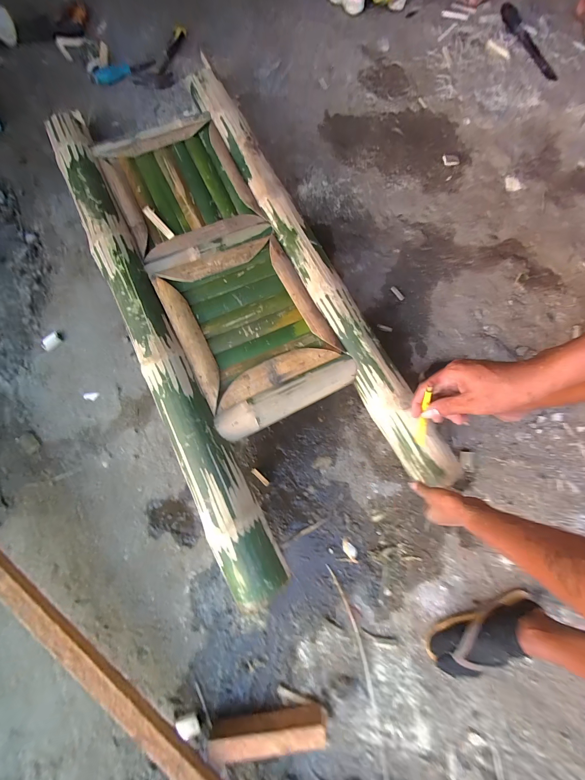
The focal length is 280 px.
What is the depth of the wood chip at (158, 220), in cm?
69.5
